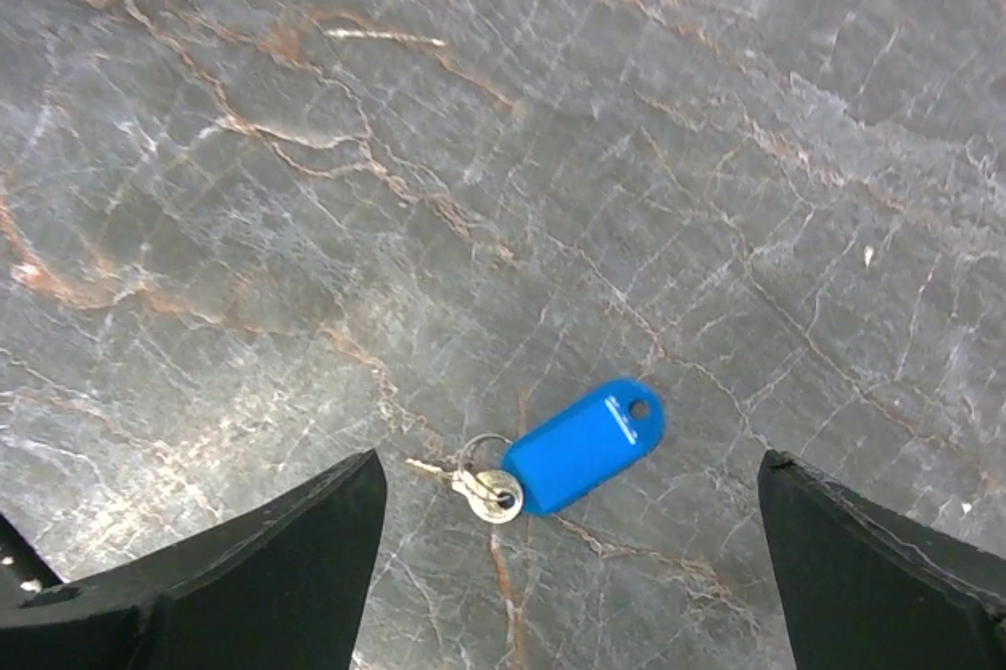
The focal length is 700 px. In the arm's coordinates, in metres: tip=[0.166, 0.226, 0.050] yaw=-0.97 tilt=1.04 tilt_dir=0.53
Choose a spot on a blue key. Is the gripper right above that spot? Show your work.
Blue key: at (583, 446)
Where the gripper would land: (556, 472)
Gap right in the image: about 0.007 m
Gap up in the image: about 0.007 m
Image right, in the arm's axes = (cos(yaw), sin(yaw)) = (cos(-0.97), sin(-0.97)) = (0.565, -0.825)
Image up, in the arm's axes = (-sin(yaw), cos(yaw)) = (0.825, 0.565)
Move = gap right * image right + gap up * image up = 0.007 * (0.565, -0.825) + 0.007 * (0.825, 0.565) = (0.010, -0.002) m
Target = tip + move = (0.166, 0.226) + (0.010, -0.002) = (0.176, 0.224) m
Distance to move = sqrt(0.010^2 + (-0.002)^2) = 0.010 m
Lined up (within 0.02 m)? 0.010 < 0.02, so yes
